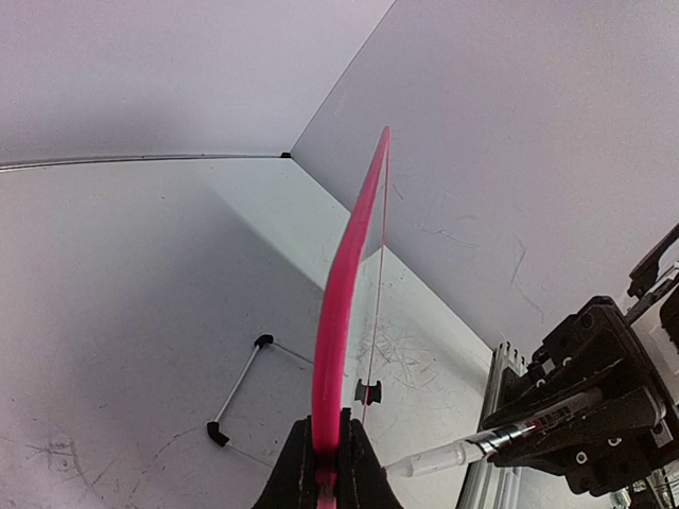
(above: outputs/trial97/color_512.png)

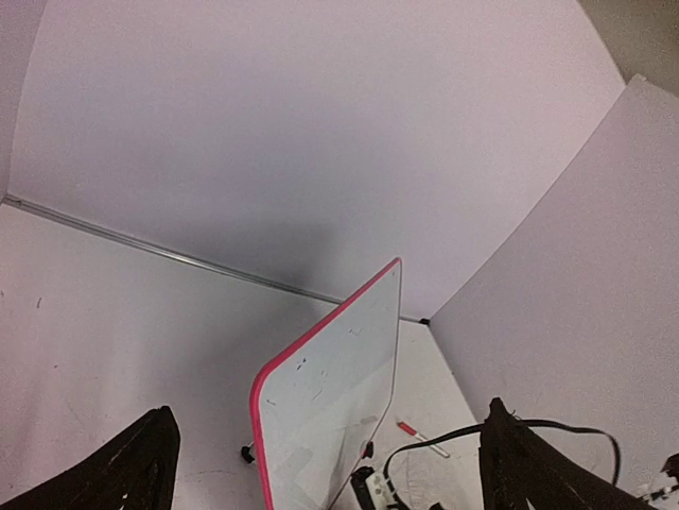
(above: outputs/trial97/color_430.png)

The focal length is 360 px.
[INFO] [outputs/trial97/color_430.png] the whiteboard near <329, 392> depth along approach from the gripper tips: 199 mm.
